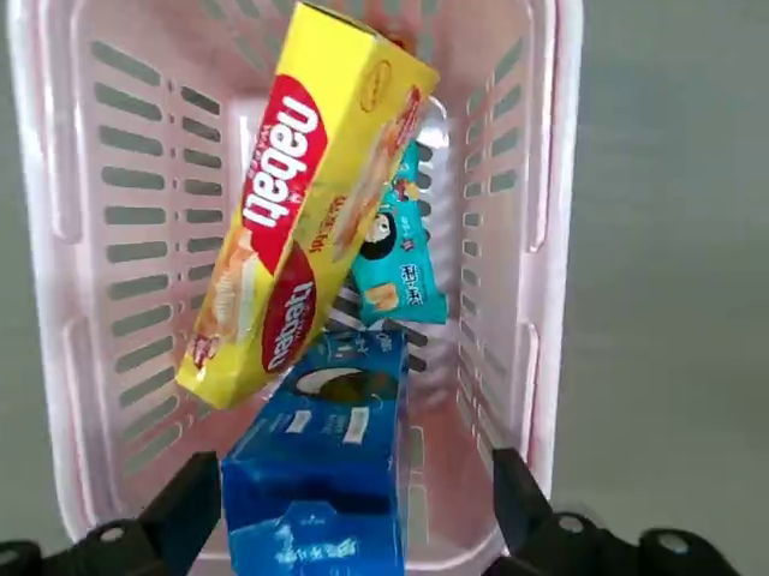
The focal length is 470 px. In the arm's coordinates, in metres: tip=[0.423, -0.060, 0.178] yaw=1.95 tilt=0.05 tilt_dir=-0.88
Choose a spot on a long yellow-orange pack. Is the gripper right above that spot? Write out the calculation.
Long yellow-orange pack: at (349, 93)
Spot straight below the gripper: (364, 435)
Offset right in the image ≈ -0.007 m
Offset up in the image ≈ 0.128 m
Image right, in the arm's axes = (cos(yaw), sin(yaw)) = (cos(1.95), sin(1.95)) = (-0.370, 0.929)
Image up, in the arm's axes = (-sin(yaw), cos(yaw)) = (-0.929, -0.370)
Move = offset right × image right + offset up × image up = -0.007 × (-0.370, 0.929) + 0.128 × (-0.929, -0.370) = (-0.116, -0.054) m
Goal = tip + move = (0.423, -0.060) + (-0.116, -0.054) = (0.307, -0.114) m
Length of the move = √((-0.116)² + (-0.054)²) = 0.128 m
Lined up (within 0.02 m)? 0.128 ≥ 0.02, so no
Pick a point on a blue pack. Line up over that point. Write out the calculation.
Blue pack: at (316, 474)
Spot straight below the gripper: (364, 435)
Offset right in the image ≈ -0.015 m
Offset up in the image ≈ -0.007 m
Image right, in the arm's axes = (cos(yaw), sin(yaw)) = (cos(1.95), sin(1.95)) = (-0.370, 0.929)
Image up, in the arm's axes = (-sin(yaw), cos(yaw)) = (-0.929, -0.370)
Move = offset right × image right + offset up × image up = -0.015 × (-0.370, 0.929) + (-0.007) × (-0.929, -0.370) = (0.012, -0.011) m
Goal = tip + move = (0.423, -0.060) + (0.012, -0.011) = (0.435, -0.071) m
Length of the move = √(0.012² + (-0.011)²) = 0.016 m
Lined up already (within 0.02 m)? 0.016 < 0.02, so yes
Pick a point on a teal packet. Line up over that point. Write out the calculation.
Teal packet: at (393, 275)
Spot straight below the gripper: (364, 435)
Offset right in the image ≈ 0.006 m
Offset up in the image ≈ 0.046 m
Image right, in the arm's axes = (cos(yaw), sin(yaw)) = (cos(1.95), sin(1.95)) = (-0.370, 0.929)
Image up, in the arm's axes = (-sin(yaw), cos(yaw)) = (-0.929, -0.370)
Move = offset right × image right + offset up × image up = 0.006 × (-0.370, 0.929) + 0.046 × (-0.929, -0.370) = (-0.045, -0.011) m
Goal = tip + move = (0.423, -0.060) + (-0.045, -0.011) = (0.378, -0.071) m
Length of the move = √((-0.045)² + (-0.011)²) = 0.046 m
Lined up already (within 0.02 m)? 0.046 ≥ 0.02, so no
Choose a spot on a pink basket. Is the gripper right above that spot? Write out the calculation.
Pink basket: at (142, 93)
Spot straight below the gripper: (364, 435)
Offset right in the image ≈ -0.109 m
Offset up in the image ≈ 0.138 m
Image right, in the arm's axes = (cos(yaw), sin(yaw)) = (cos(1.95), sin(1.95)) = (-0.370, 0.929)
Image up, in the arm's axes = (-sin(yaw), cos(yaw)) = (-0.929, -0.370)
Move = offset right × image right + offset up × image up = -0.109 × (-0.370, 0.929) + 0.138 × (-0.929, -0.370) = (-0.088, -0.152) m
Goal = tip + move = (0.423, -0.060) + (-0.088, -0.152) = (0.335, -0.212) m
Length of the move = √((-0.088)² + (-0.152)²) = 0.176 m
Lined up (within 0.02 m)? 0.176 ≥ 0.02, so no
